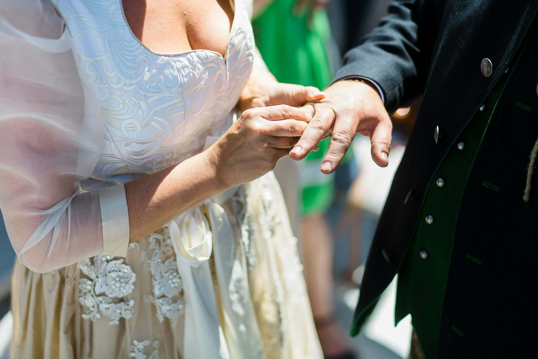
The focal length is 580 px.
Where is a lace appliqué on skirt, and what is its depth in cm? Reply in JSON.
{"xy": [164, 276], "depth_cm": 80.8}
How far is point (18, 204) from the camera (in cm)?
66.1
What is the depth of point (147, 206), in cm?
72.2
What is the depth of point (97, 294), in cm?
78.6
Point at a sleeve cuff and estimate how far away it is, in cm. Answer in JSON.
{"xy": [114, 221], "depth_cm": 71.2}
